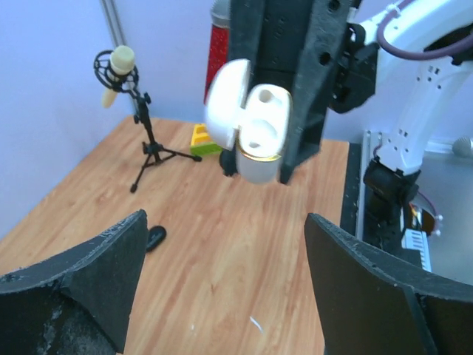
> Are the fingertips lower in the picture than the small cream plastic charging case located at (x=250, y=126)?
Yes.
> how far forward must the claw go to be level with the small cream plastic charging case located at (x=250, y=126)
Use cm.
About 3 centimeters along the axis.
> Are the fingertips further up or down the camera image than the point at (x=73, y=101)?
The fingertips are further down in the camera image.
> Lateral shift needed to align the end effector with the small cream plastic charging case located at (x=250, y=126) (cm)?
I'd say 1 centimeter to the right.
